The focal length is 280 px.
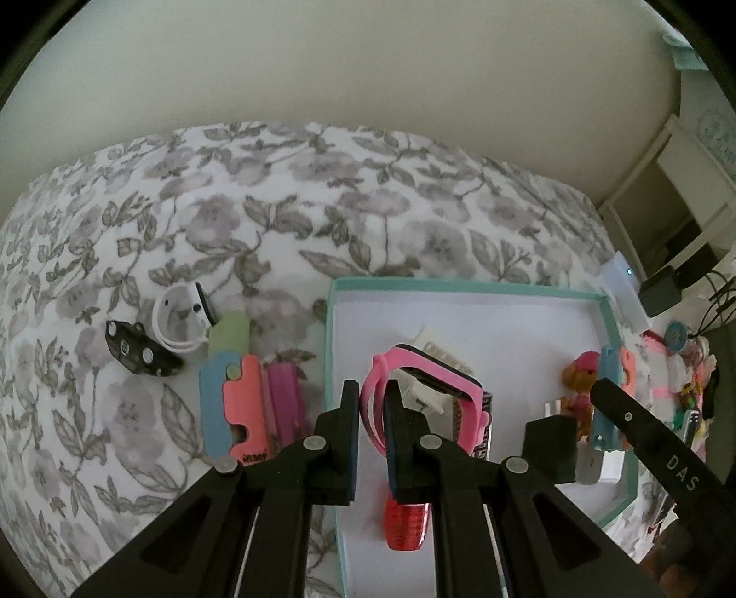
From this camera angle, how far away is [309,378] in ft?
0.60

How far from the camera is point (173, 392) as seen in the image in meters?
0.16

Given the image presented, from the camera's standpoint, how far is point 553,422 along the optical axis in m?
0.15

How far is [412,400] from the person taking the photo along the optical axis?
167 millimetres

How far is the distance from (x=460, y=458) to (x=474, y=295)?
161 millimetres

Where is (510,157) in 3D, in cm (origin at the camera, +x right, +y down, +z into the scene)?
(23.3, -25.9, 36.3)

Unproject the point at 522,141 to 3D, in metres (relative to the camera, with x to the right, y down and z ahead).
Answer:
(0.248, -0.278, 0.336)

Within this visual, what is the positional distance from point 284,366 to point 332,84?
357 millimetres

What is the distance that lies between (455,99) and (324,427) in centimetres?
41.8

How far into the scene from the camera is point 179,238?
20.8 centimetres

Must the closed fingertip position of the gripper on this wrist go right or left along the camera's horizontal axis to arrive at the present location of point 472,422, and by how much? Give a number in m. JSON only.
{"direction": "right", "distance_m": 0.048}

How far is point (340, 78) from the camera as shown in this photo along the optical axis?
0.899ft

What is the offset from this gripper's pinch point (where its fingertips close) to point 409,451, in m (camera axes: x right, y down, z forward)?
(0.013, 0.008, -0.050)

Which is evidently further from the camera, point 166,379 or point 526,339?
point 526,339

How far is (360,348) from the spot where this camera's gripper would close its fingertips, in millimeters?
63

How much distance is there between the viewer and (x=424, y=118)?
0.33m

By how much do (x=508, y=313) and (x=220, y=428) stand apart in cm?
23.2

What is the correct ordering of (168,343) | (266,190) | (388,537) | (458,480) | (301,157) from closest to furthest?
(458,480)
(388,537)
(168,343)
(266,190)
(301,157)

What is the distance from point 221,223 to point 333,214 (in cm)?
10.2

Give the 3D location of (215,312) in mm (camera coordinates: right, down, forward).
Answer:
(-113, -3, 189)

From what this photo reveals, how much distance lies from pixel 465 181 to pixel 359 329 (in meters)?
0.23

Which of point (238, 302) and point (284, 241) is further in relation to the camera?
point (284, 241)

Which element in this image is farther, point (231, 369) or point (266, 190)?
point (266, 190)

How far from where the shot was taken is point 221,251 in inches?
8.20

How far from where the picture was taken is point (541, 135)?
316 millimetres

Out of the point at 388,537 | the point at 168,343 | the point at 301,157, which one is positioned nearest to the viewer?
the point at 388,537

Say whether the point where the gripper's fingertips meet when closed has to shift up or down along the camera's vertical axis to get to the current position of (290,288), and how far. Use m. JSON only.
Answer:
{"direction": "up", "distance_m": 0.055}
